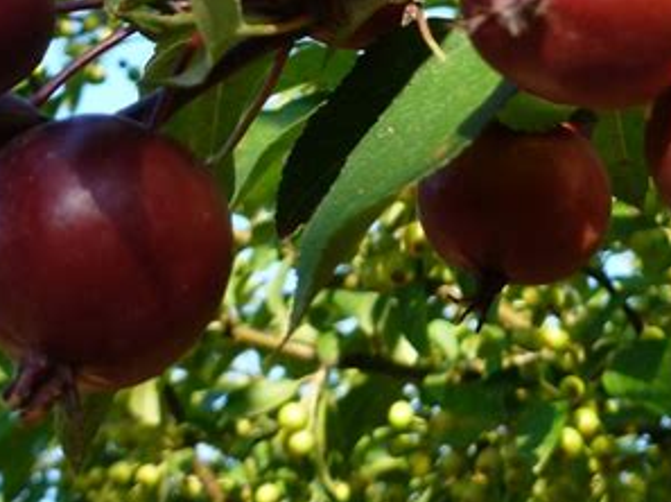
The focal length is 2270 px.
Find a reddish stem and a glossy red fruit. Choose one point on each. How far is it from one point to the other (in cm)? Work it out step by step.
Reddish stem: pixel (77, 66), depth ≈ 30.4 cm
Glossy red fruit: pixel (91, 254), depth ≈ 26.4 cm
Difference in the image plane ≈ 2.0 cm
Depth difference = 30.4 - 26.4 = 4.0 cm
Distance = sqrt(difference in the image plane^2 + depth difference^2) = sqrt(2.0^2 + 4.0^2) = 4.5 cm
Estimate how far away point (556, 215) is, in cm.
30.7
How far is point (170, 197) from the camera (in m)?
0.27
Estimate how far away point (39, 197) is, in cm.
26.6
